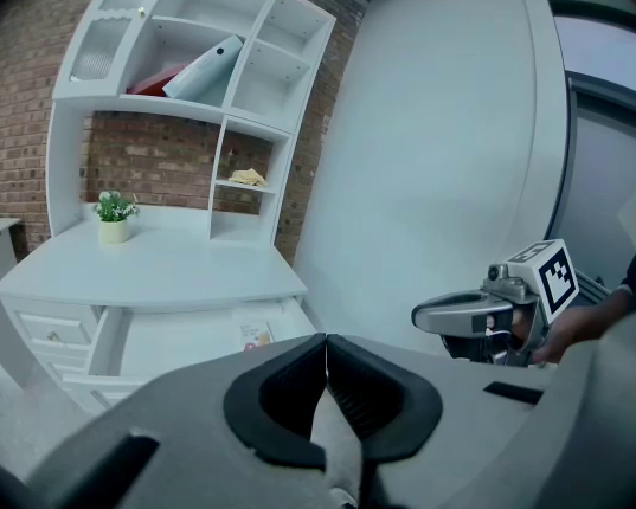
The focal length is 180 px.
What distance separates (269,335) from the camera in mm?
509

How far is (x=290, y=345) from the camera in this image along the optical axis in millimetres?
85

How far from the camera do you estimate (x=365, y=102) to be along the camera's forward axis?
746 mm

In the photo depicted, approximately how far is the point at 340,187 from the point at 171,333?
95.1 centimetres

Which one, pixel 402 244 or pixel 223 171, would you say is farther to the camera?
pixel 223 171

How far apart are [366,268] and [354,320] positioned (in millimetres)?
269

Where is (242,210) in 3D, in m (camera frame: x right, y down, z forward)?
(-0.448, -0.259, 0.994)

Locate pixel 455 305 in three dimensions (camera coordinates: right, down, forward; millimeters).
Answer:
(147, 57, 161)

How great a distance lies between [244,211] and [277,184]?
1.167 feet

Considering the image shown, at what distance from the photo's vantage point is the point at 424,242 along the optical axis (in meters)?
0.56

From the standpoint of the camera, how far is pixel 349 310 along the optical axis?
0.86 meters

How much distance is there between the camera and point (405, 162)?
0.61m

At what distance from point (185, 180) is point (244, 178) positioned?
397 mm

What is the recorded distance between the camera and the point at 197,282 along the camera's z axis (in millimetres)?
460

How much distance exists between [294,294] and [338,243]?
0.46 meters

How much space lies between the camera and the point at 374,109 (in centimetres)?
70.2

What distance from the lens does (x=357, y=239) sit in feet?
2.72

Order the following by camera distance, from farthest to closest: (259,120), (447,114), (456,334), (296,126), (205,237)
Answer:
(205,237)
(296,126)
(259,120)
(447,114)
(456,334)

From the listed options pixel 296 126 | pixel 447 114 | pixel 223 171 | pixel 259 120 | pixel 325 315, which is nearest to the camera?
pixel 447 114

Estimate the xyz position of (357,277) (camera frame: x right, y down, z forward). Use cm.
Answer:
(18.3, 11.0, 82.9)

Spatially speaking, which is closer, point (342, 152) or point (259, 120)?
point (259, 120)

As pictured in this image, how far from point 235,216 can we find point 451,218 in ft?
3.20

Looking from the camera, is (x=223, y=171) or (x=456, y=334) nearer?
(x=456, y=334)
